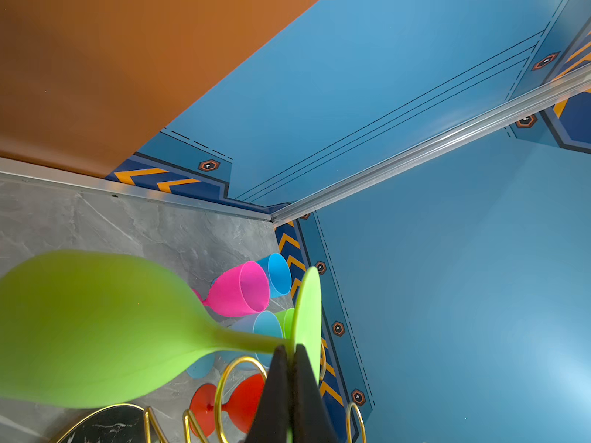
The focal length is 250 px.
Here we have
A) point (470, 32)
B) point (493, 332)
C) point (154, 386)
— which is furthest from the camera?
point (493, 332)

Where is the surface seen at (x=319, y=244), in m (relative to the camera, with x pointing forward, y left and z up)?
(0.904, -0.084, -0.077)

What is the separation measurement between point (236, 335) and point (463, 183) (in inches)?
32.04

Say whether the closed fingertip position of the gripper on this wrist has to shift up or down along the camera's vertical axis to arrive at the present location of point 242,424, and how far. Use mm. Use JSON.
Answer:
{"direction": "down", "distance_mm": 235}

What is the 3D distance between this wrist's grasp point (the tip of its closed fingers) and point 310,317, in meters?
0.026

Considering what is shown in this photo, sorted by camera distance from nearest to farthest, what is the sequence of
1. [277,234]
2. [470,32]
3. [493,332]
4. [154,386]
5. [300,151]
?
[154,386]
[470,32]
[300,151]
[493,332]
[277,234]

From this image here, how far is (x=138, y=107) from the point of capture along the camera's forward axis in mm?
335

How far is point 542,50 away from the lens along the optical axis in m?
0.498

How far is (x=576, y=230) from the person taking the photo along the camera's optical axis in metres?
0.610

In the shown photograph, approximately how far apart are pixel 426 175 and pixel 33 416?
91.2cm

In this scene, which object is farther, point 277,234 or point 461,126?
point 277,234

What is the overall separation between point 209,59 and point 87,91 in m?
0.149

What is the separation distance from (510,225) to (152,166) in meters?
0.867

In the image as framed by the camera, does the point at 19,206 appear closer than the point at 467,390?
Yes

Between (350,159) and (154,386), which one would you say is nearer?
(154,386)

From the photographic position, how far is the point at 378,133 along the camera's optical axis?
2.015ft

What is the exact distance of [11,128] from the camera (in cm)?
30.4

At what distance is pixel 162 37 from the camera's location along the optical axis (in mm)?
260

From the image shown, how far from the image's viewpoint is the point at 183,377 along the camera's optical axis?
17.20 inches

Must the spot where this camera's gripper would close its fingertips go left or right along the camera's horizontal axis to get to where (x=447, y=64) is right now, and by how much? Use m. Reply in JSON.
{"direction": "right", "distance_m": 0.279}

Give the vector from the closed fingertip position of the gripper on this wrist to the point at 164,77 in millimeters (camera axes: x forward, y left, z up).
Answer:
(210, 161, 218)

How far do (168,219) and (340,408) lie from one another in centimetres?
76.9

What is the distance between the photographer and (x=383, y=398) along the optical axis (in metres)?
0.766

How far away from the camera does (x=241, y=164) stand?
1.833 ft

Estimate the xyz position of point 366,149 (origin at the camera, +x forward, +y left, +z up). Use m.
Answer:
(0.677, -0.192, 0.184)

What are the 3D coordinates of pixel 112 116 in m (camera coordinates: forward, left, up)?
(0.334, 0.250, 0.135)

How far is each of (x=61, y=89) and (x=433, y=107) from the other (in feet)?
2.197
